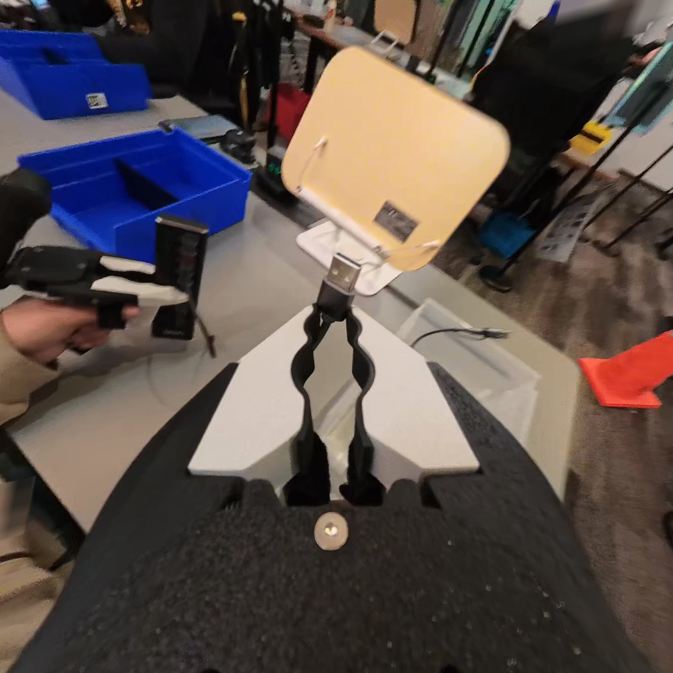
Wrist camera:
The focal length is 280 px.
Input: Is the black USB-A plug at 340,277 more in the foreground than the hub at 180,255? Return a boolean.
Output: true
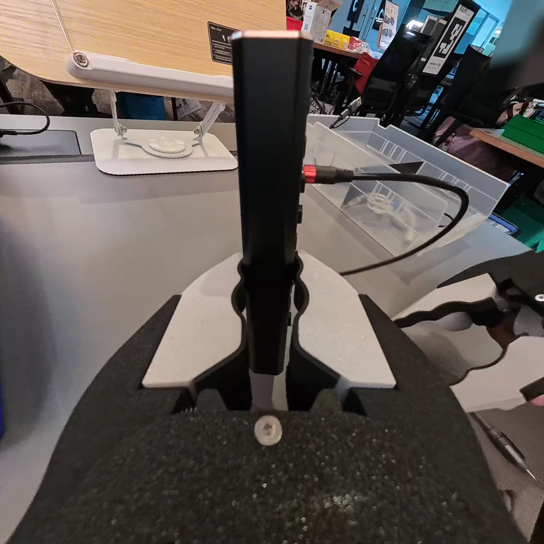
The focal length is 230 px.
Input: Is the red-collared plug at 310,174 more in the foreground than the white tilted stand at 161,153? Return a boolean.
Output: true
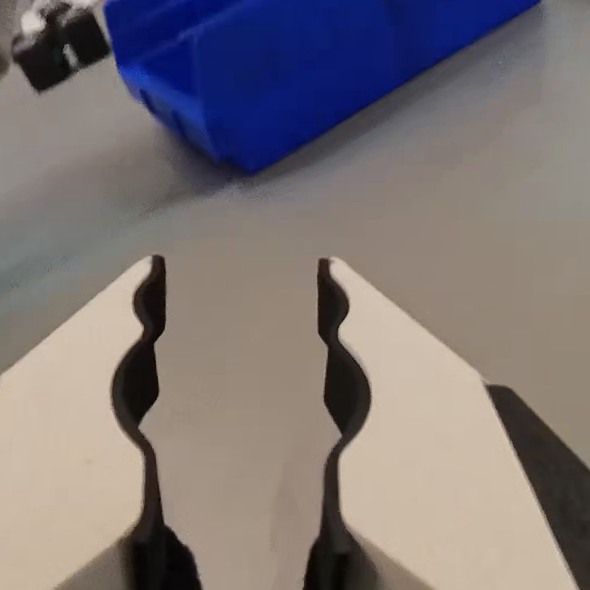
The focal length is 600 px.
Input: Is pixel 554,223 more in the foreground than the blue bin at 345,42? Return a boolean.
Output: true
